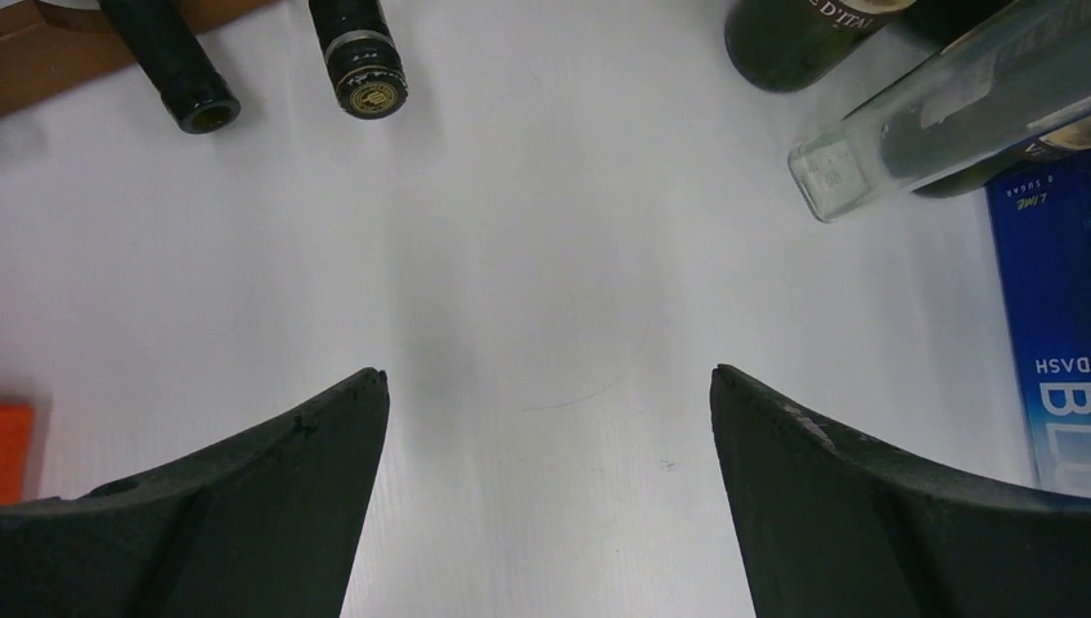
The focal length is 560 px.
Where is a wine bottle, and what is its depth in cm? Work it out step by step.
Location: (362, 57)
Endpoints: (325, 64), (393, 45)
Span in pixels = √((393 − 325)² + (64 − 45)²) = 71 px
Real span ≈ 2.7 cm
Distance = focal length × real span ÷ span in pixels = 560 × 2.7 ÷ 71 = 21.3 cm
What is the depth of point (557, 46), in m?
0.338
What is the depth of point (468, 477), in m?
0.292
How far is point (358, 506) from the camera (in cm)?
12.6
